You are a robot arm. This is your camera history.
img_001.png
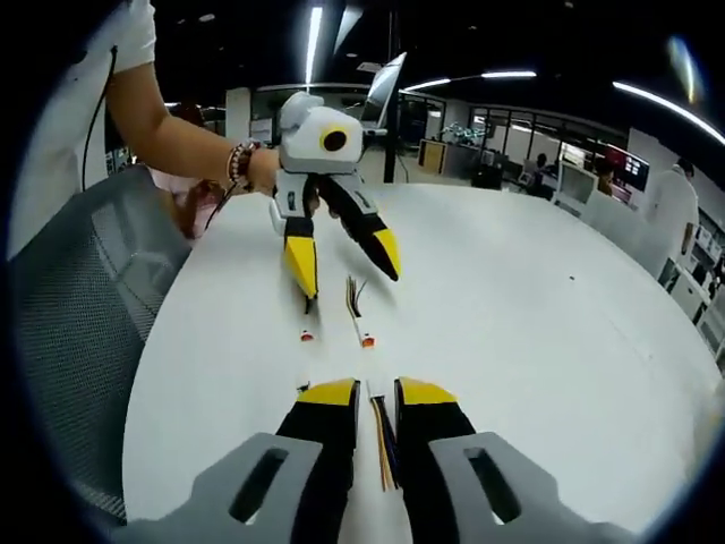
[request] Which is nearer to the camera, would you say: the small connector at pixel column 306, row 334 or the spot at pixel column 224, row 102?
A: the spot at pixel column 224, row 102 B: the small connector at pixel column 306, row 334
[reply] B
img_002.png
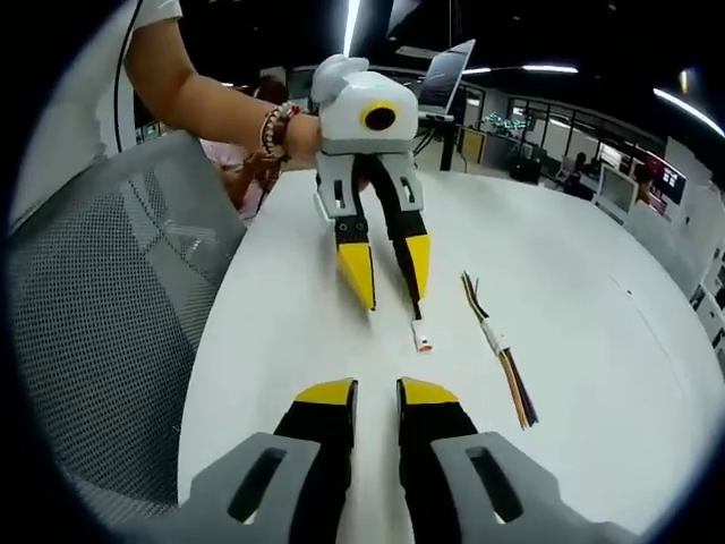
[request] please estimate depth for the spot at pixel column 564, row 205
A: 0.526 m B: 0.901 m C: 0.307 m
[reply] A
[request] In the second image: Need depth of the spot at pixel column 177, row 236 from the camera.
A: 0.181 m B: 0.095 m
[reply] A
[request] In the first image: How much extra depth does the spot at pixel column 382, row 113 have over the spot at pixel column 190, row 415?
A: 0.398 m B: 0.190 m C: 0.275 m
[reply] A
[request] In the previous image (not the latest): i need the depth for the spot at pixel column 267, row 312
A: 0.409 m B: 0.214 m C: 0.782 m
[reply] B
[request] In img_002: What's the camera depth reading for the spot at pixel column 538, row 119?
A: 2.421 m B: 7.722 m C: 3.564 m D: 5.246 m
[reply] C
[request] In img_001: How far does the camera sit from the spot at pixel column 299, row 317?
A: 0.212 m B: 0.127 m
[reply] A
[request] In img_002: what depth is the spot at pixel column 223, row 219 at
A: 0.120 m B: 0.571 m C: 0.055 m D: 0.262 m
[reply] D
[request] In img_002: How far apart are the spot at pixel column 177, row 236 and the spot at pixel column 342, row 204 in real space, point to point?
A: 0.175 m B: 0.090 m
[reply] A
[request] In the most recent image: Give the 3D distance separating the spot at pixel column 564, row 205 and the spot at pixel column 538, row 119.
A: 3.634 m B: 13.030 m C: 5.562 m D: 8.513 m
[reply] C
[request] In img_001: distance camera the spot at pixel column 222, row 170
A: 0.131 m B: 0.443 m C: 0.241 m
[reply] C
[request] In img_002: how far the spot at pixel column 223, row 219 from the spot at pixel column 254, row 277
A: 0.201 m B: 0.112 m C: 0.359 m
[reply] B
